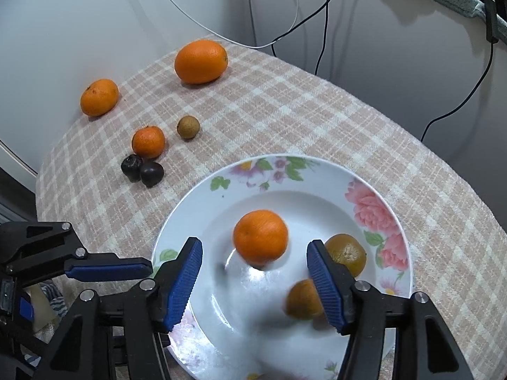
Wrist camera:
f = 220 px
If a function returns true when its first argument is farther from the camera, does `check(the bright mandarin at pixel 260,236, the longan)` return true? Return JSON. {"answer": "no"}
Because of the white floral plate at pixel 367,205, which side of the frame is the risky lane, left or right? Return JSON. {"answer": "right"}
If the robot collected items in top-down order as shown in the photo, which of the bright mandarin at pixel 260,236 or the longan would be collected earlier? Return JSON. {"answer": "the longan"}
